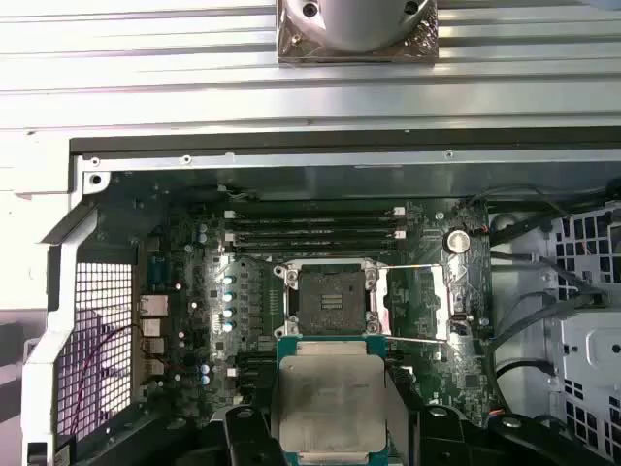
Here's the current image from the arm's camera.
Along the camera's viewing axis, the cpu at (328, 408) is 0.154 m out.
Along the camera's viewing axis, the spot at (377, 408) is 0.154 m out.
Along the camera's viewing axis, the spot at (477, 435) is 0.106 m out.
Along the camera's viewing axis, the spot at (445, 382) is 0.336 m out.
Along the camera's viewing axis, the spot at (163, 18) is 0.393 m out.
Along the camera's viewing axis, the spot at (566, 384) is 0.336 m out.
